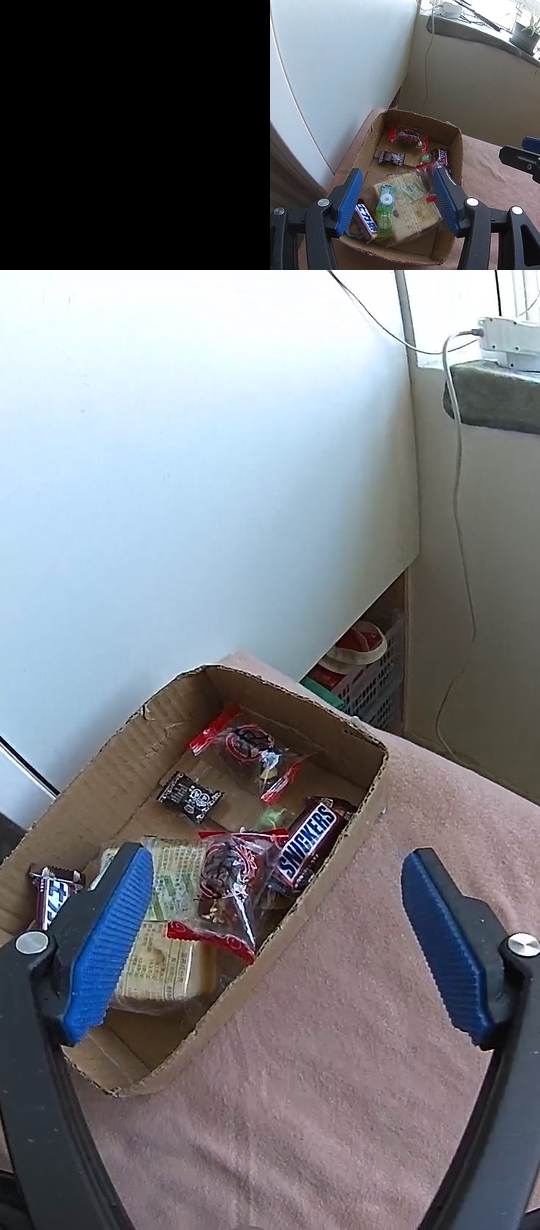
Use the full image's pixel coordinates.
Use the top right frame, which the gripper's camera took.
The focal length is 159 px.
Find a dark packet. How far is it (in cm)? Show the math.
Location: (392, 158)
Edge pixels: (379, 156), (404, 160)
Size in pixels = √((404 − 379)² + (160 − 156)²) = 25 px
Physical size ≈ 4.9 cm
Distance = focal length × physical size / size in pixels = 159 × 4.9 / 25 = 31.2 cm
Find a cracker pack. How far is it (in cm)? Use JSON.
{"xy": [414, 207], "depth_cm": 22.3}
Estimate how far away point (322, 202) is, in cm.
7.2
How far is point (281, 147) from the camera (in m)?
0.150
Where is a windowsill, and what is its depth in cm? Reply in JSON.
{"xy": [479, 33], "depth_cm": 49.5}
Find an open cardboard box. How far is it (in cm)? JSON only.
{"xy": [455, 150], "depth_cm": 30.2}
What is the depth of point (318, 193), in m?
0.246
